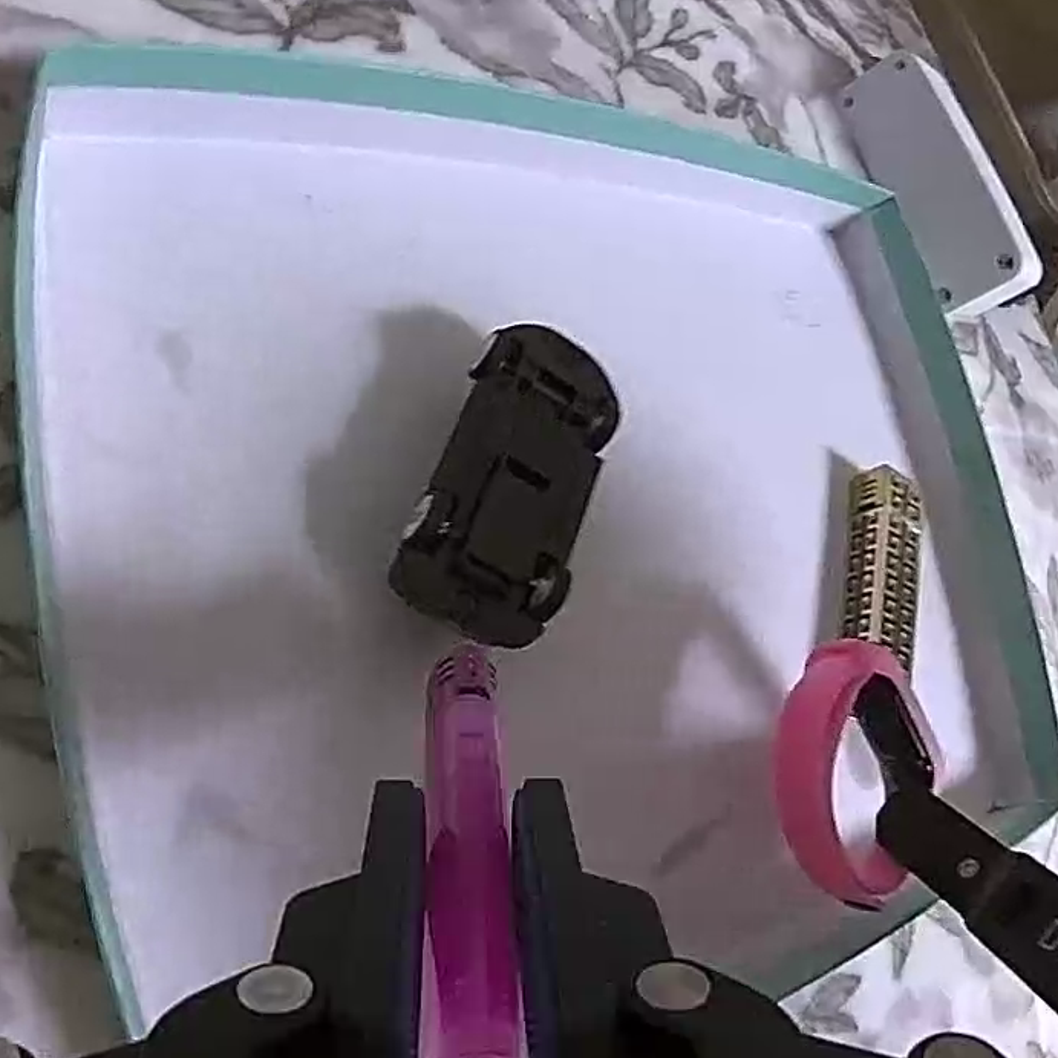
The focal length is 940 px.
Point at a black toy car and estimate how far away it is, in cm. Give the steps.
Position in the image: (507, 489)
Endpoints: (441, 455), (585, 514)
Size in pixels = sqrt((585 - 441)**2 + (514 - 455)**2) = 156 px
Physical size ~ 3.4 cm
Distance = focal length * physical size / size in pixels = 940 * 3.4 / 156 = 20.5 cm
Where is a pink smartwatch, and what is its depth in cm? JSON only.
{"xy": [812, 795], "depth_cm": 20.0}
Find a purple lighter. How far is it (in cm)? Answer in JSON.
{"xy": [464, 864], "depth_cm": 11.2}
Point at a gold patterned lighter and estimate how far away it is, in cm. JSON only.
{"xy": [882, 558], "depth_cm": 26.2}
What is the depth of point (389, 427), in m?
0.212
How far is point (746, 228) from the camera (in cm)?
29.7
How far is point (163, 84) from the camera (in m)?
0.185
